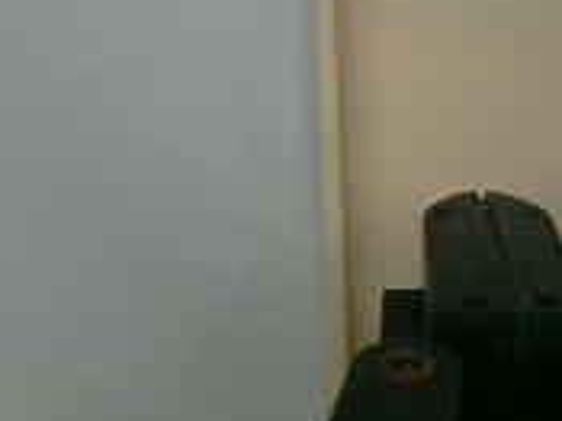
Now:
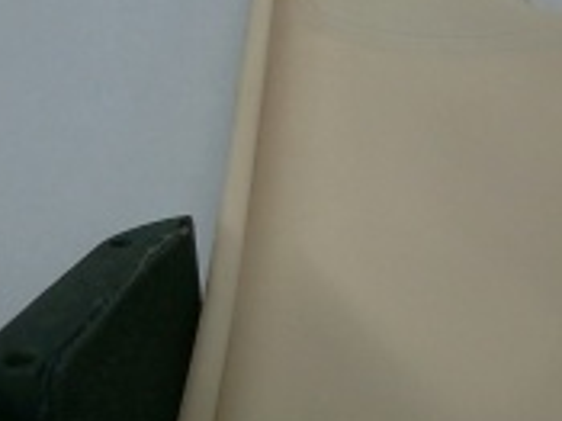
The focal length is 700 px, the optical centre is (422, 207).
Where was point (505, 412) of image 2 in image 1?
out of view
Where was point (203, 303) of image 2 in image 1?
on the gripper
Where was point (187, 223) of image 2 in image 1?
on the gripper
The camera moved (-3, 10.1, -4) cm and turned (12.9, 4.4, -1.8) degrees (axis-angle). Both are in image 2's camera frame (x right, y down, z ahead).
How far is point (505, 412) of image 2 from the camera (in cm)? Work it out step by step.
Match in image 1: out of view, so can't triangulate
Depth by eye ≈ 8.9 cm
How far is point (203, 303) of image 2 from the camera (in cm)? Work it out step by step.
Match in image 1: it moves with the camera, so can't triangulate
Depth by eye ≈ 8.9 cm
